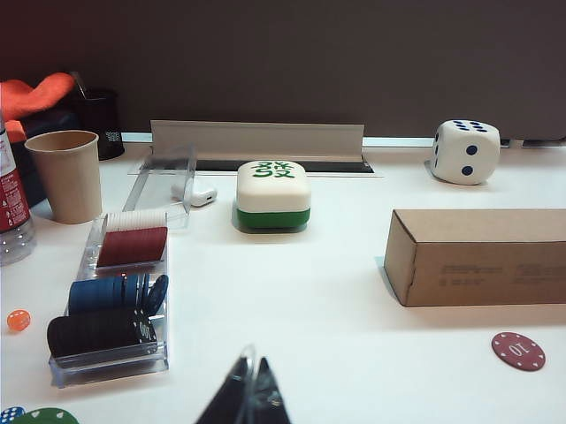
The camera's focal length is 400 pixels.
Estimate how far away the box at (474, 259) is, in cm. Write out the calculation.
Real size ≈ 9.0 cm
Edge pixels: (474, 210), (475, 305)
Size in pixels = √((475 − 474)² + (305 − 210)²) = 95 px
Distance from the camera = focal length × real size ÷ size in pixels = 400 × 9.0 ÷ 95 = 37.9 cm
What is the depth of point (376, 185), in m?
0.610
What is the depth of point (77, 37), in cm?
63.9
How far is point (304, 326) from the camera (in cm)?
33.7
